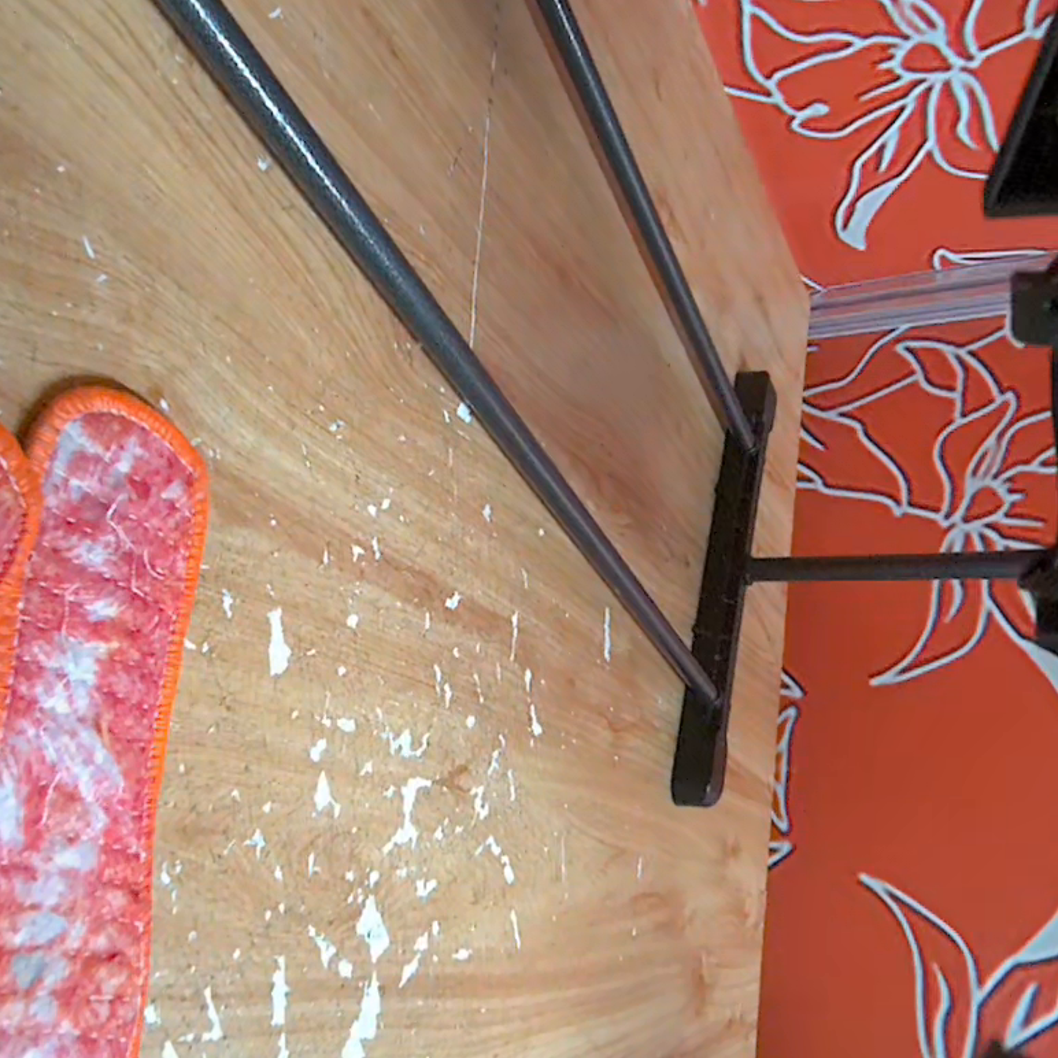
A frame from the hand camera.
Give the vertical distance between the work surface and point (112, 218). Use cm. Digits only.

0.0

